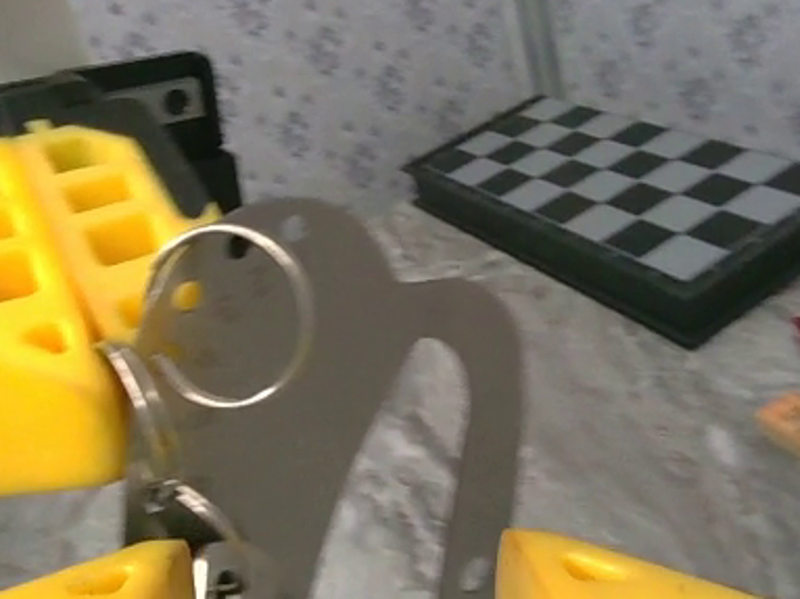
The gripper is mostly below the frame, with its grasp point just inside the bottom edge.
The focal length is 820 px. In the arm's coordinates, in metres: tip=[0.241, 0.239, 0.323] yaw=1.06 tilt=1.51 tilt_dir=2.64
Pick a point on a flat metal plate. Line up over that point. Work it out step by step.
Flat metal plate: at (387, 370)
Spot straight below the gripper: below the image
Offset right in the image: about 0.008 m
Offset up in the image: about 0.033 m
Image right, in the arm's axes = (cos(yaw), sin(yaw)) = (cos(1.06), sin(1.06)) = (0.489, 0.872)
Image up, in the arm's axes = (-sin(yaw), cos(yaw)) = (-0.872, 0.489)
Move = offset right * image right + offset up * image up = 0.008 * (0.489, 0.872) + 0.033 * (-0.872, 0.489) = (-0.025, 0.023) m
Target = tip + move = (0.241, 0.239) + (-0.025, 0.023) = (0.216, 0.262) m
Length of the move = sqrt((-0.025)^2 + 0.023^2) = 0.034 m
Lined up to begin with (within 0.02 m)? 0.034 >= 0.02, so no
